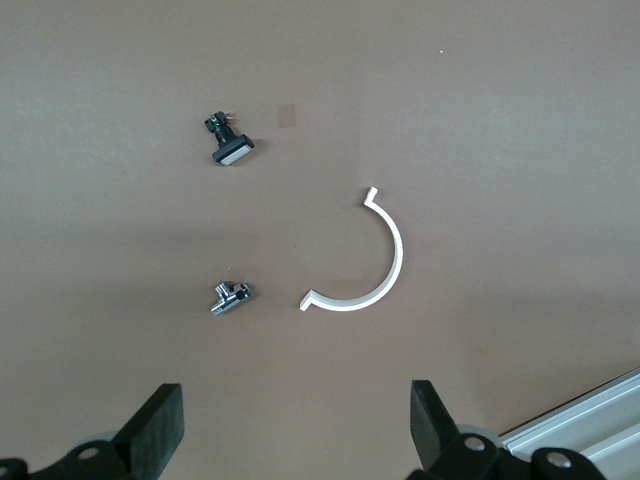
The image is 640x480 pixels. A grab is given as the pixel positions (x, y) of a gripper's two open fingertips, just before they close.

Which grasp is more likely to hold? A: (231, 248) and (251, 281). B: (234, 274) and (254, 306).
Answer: B

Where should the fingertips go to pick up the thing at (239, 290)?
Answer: [[216, 277], [238, 309]]

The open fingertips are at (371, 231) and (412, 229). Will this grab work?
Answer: No

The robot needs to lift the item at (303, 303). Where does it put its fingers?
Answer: [[379, 274], [398, 285]]

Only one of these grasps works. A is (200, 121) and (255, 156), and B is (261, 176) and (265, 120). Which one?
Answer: A

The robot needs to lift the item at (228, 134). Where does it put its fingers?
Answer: [[208, 155], [248, 126]]

